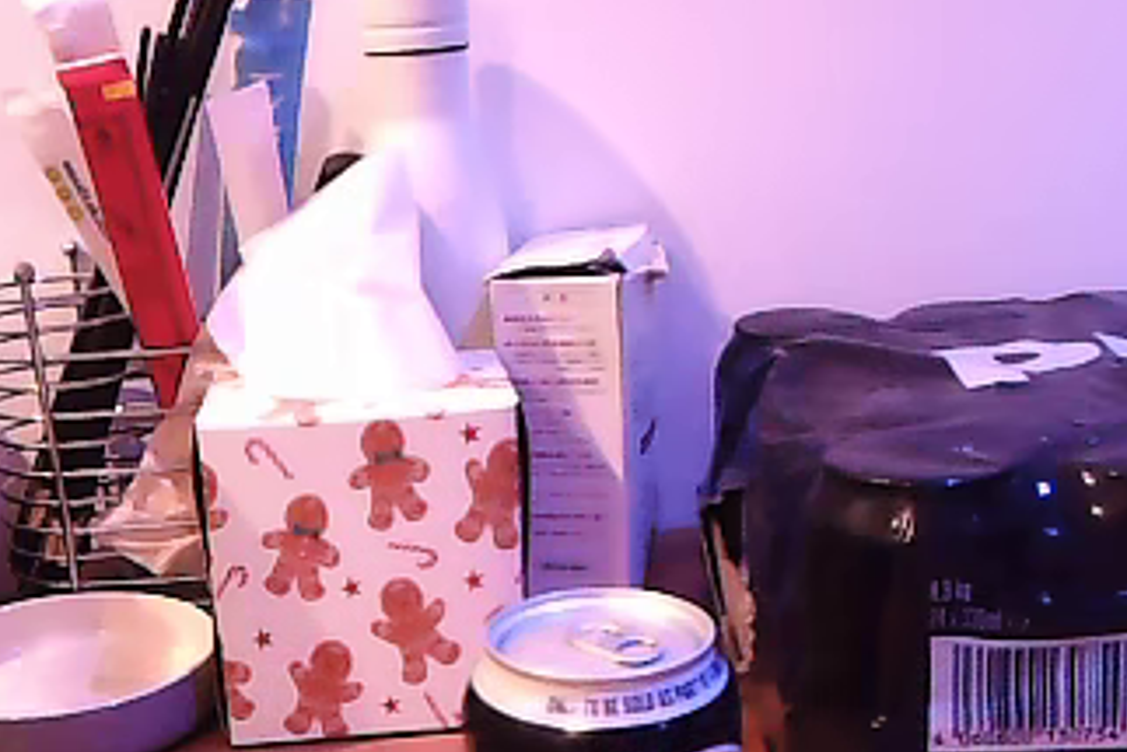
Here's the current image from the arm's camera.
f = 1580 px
If a pan meant to centre the tissue box at pixel (362, 512) went the right way but far too far, which edge of the view would the tissue box at pixel (362, 512) drift toward, left or right? -> Right.
To tow the tissue box at pixel (362, 512) further from the centre of the photo, which side of it should the rope be tied to, left or right? -> Left.
